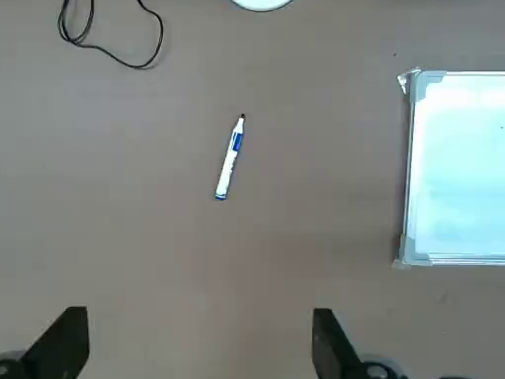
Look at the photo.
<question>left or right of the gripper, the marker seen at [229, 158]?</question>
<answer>Right.</answer>
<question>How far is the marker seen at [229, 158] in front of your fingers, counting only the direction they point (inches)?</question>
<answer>17.6 in.</answer>
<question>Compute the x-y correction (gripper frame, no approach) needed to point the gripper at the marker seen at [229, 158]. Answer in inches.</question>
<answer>Right: 0.4 in, up: 1.6 in.</answer>
